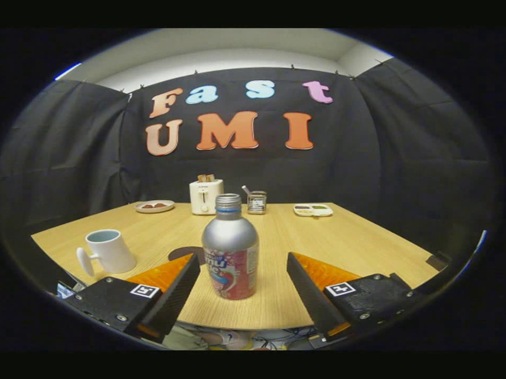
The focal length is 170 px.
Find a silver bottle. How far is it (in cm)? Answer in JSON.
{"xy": [230, 247], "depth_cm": 18.0}
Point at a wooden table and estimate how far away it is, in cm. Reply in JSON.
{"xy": [344, 242], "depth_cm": 36.0}
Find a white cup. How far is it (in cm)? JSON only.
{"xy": [108, 251], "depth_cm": 21.6}
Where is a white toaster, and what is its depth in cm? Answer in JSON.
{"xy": [205, 196], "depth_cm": 70.2}
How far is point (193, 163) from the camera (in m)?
0.993
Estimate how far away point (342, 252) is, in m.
0.311
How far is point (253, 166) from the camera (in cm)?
94.1
